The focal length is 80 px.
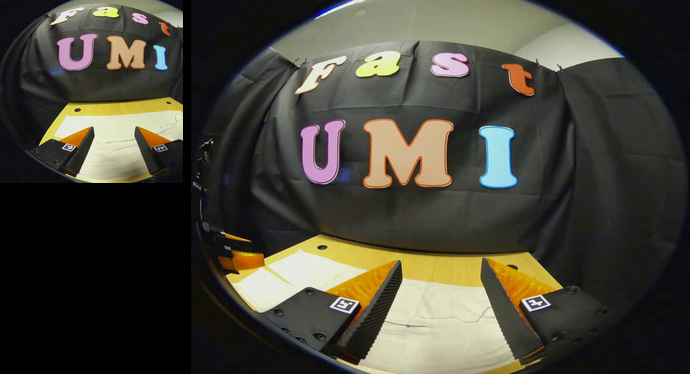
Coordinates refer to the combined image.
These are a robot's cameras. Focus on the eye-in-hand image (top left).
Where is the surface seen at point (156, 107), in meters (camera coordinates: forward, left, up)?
(0.491, -0.517, -0.149)

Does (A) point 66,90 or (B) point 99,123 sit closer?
(B) point 99,123

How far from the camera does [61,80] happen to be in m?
0.631

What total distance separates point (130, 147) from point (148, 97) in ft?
1.823

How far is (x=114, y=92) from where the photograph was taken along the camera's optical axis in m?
0.633

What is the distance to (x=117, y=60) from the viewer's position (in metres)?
0.532

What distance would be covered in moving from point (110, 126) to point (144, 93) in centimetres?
44.7

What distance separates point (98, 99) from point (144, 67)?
1.572ft

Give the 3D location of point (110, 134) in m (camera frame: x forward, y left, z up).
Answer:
(0.340, -0.080, -0.242)

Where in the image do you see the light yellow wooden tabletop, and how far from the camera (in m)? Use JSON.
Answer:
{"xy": [120, 106], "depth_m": 0.598}

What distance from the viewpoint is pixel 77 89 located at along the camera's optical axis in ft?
2.147

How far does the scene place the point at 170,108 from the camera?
16.50 inches

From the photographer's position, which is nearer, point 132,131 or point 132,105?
point 132,131

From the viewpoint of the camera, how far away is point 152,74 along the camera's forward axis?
0.510m

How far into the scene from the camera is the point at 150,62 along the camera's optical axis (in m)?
0.489

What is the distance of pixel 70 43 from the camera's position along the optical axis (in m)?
0.512

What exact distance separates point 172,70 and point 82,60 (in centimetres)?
79.2
